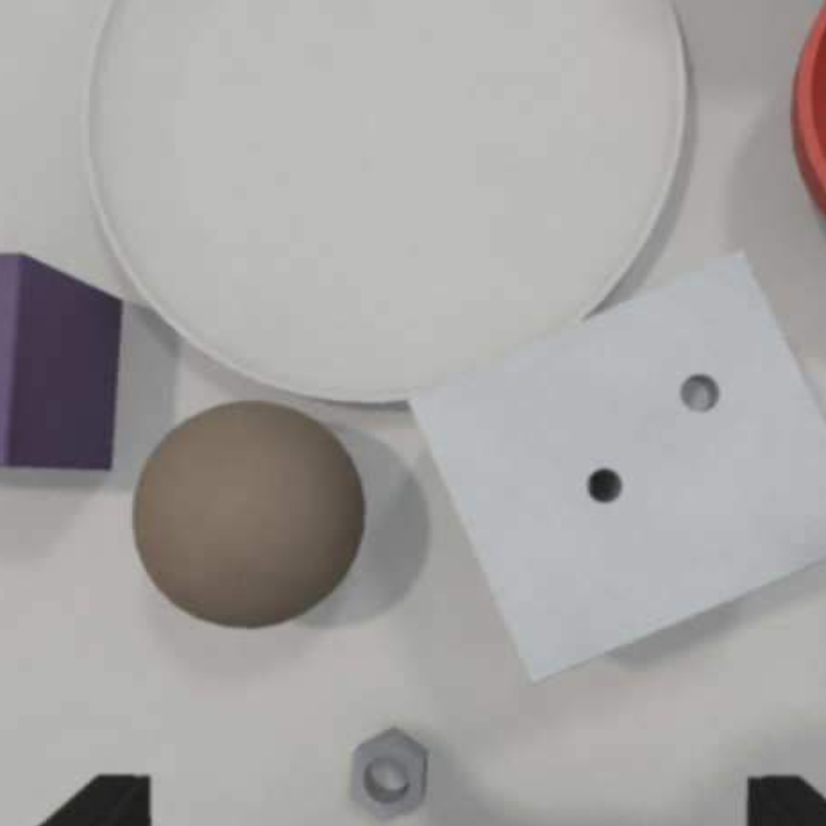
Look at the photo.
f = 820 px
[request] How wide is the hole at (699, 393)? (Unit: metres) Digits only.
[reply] 0.007
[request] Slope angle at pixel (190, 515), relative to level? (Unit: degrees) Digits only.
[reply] 9
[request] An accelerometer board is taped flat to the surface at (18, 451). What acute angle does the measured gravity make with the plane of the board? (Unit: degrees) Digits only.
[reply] 0
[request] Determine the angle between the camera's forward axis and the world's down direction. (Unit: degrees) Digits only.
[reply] 9
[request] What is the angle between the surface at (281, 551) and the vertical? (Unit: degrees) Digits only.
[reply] 54
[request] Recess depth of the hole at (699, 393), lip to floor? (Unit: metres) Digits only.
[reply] 0.009
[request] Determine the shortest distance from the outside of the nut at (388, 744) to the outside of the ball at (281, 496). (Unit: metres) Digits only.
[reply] 0.042
